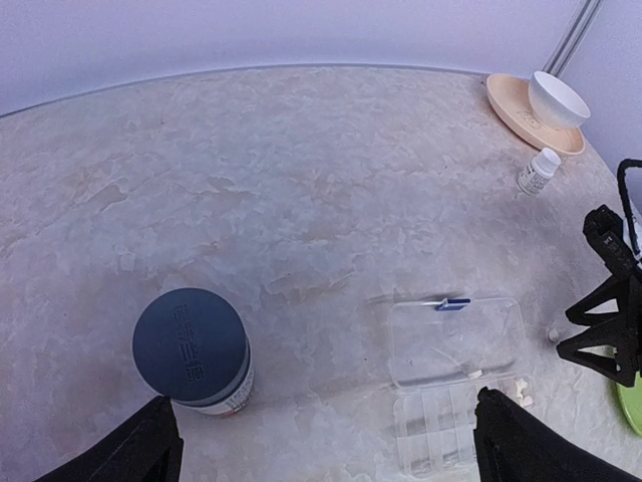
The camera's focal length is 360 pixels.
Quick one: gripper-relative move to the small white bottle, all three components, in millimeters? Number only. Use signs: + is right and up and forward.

[266, 9, 302]

